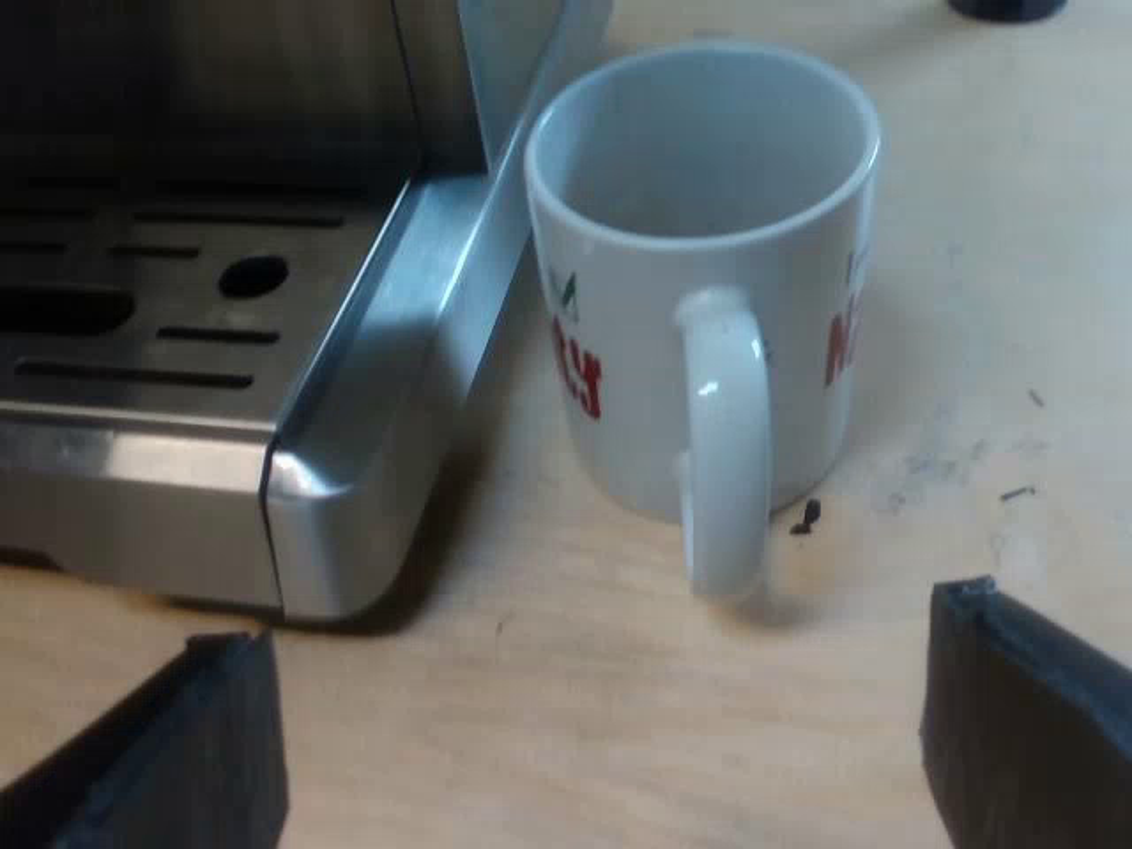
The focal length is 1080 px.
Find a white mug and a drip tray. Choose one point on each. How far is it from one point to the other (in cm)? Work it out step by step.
White mug: at (779, 336), depth: about 24.8 cm
Drip tray: at (195, 301), depth: about 29.1 cm
Gap in the image plane: about 14.9 cm
Depth gap = 29.1 - 24.8 = 4.3 cm
Total distance = sqrt(gap in the image plane^2 + depth gap^2) = sqrt(14.9^2 + 4.3^2) = 15.5 cm
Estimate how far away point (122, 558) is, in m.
0.271
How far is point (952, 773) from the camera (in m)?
0.102
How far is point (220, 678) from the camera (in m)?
0.101
